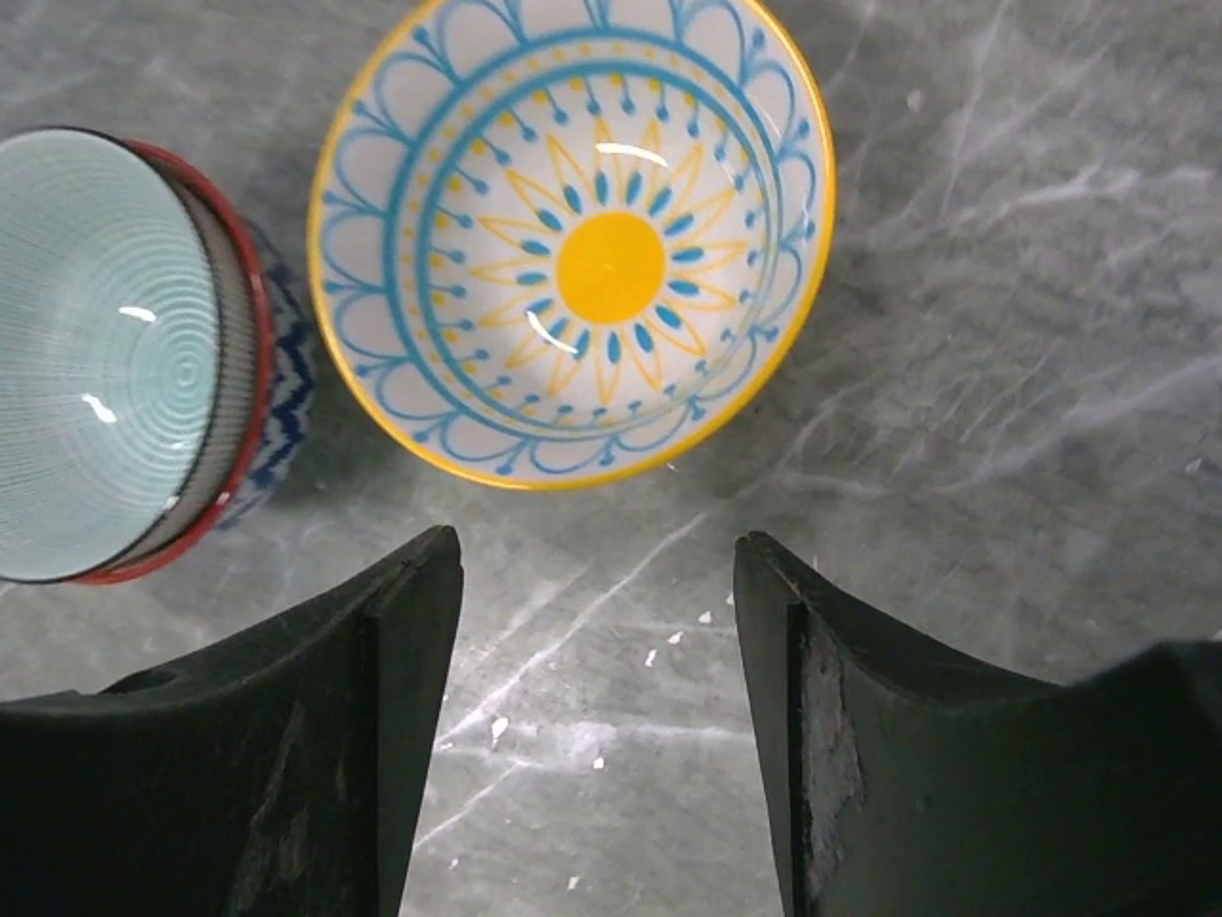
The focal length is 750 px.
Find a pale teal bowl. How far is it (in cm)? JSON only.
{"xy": [107, 297], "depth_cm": 21.0}
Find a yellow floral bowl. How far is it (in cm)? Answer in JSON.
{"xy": [575, 195], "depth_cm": 20.9}
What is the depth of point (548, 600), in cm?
22.0
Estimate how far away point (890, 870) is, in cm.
7.1
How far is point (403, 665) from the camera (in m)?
0.12
